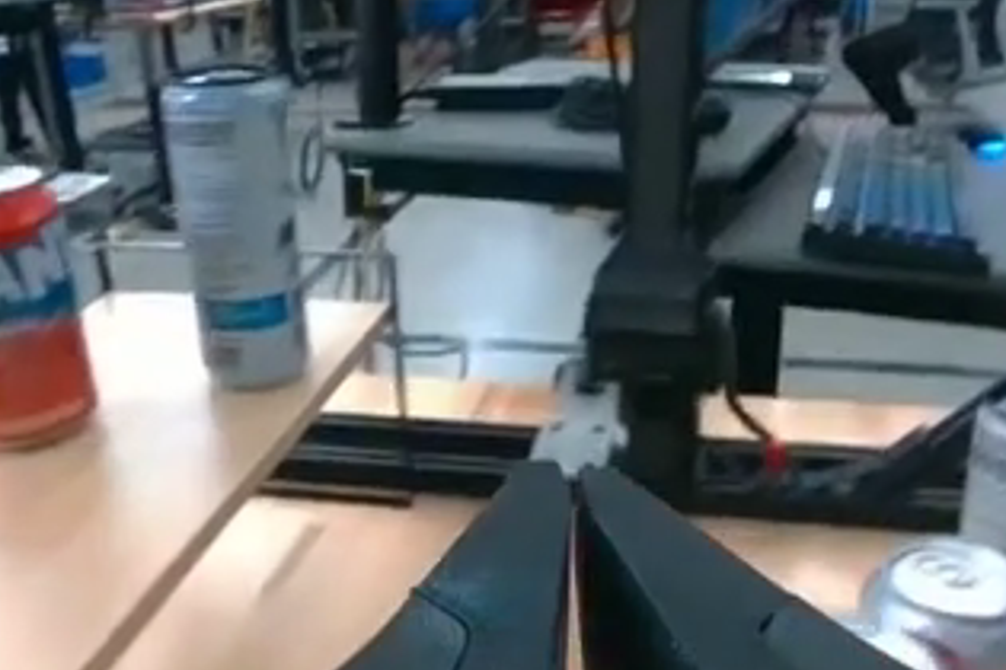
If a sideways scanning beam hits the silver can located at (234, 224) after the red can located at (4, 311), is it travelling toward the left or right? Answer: right
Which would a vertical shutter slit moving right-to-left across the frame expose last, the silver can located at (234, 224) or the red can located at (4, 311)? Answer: the red can
